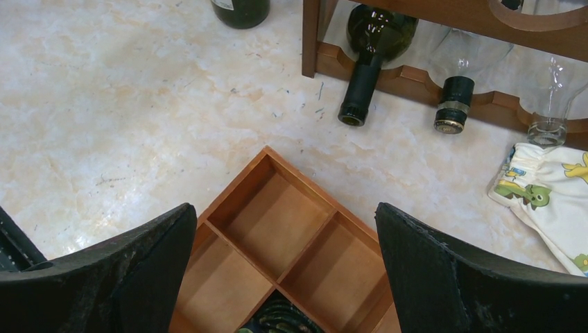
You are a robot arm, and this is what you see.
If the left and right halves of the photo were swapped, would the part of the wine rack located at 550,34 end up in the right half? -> No.
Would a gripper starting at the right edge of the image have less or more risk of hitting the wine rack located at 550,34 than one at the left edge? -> More.
